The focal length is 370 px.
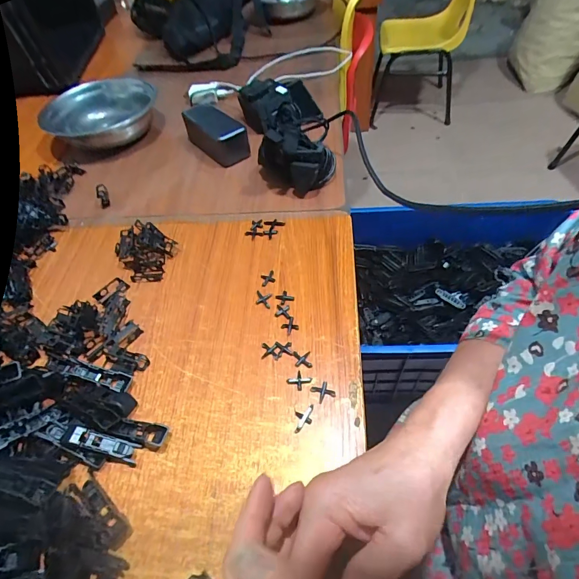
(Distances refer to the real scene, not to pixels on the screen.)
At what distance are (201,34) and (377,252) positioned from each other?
2.340 feet

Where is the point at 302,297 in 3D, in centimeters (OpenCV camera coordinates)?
(1.5, 0.9, 43.0)

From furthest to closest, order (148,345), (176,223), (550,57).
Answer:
(550,57) > (176,223) > (148,345)

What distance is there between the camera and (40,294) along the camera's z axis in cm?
47.8

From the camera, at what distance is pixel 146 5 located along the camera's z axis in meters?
1.176

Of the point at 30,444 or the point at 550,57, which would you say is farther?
the point at 550,57

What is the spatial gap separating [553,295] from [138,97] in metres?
0.797

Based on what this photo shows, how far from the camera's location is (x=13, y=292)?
0.464 m

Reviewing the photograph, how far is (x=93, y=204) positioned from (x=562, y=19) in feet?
7.872

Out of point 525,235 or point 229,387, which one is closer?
point 229,387

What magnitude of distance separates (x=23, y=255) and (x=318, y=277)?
409mm

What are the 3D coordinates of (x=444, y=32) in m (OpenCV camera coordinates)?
(0.761, -1.261, 1.821)

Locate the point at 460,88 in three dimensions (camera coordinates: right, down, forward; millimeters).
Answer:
(940, -1106, 2040)

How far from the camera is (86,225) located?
1.813 ft

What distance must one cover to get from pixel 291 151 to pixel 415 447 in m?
0.405

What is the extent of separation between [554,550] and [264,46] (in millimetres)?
1211

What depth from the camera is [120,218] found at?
0.554 m

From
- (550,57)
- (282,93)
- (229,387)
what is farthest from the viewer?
(550,57)

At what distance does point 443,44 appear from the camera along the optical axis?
5.766ft

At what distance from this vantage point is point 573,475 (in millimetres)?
183

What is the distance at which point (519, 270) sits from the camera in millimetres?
343

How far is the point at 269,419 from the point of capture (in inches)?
13.73

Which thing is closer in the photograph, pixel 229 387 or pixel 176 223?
pixel 229 387
